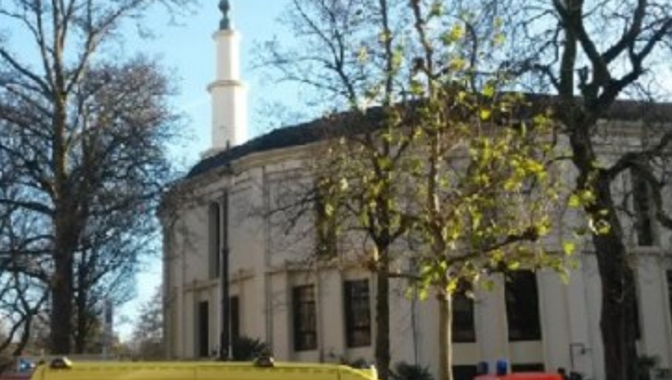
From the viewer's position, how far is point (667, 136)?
91.9ft

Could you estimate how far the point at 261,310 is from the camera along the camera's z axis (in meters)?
48.3

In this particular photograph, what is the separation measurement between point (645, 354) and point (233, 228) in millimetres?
20567

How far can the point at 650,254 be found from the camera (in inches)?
1768

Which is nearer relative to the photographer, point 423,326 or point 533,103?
point 533,103

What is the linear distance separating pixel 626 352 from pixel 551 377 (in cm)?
1228

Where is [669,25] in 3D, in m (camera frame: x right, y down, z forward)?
(8.84, -4.37, 27.40)

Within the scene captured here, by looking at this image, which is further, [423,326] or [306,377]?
[423,326]

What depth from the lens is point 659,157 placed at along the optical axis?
1129 inches

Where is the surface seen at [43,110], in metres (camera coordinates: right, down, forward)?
(-9.76, -2.65, 33.43)

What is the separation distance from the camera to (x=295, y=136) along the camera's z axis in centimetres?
4654

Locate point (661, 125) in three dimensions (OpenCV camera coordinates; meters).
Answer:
(9.25, -1.81, 29.19)

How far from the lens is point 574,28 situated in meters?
28.5

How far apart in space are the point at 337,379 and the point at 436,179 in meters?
9.31

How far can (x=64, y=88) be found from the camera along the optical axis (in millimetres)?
34666

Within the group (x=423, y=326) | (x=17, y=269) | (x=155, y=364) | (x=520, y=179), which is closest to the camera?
(x=155, y=364)

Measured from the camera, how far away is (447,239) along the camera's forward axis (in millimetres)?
17849

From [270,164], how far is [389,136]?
31773mm

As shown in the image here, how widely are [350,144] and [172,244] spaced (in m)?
13.1

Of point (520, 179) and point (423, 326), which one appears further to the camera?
point (423, 326)

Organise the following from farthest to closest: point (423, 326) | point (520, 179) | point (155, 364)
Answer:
point (423, 326), point (520, 179), point (155, 364)

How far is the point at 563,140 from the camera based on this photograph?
37066 mm

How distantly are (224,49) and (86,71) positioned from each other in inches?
1711
